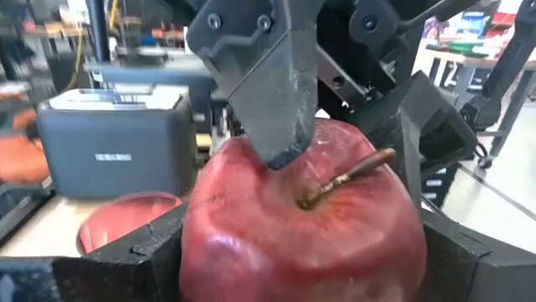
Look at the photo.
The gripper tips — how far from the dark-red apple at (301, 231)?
It measures 4.8 centimetres.

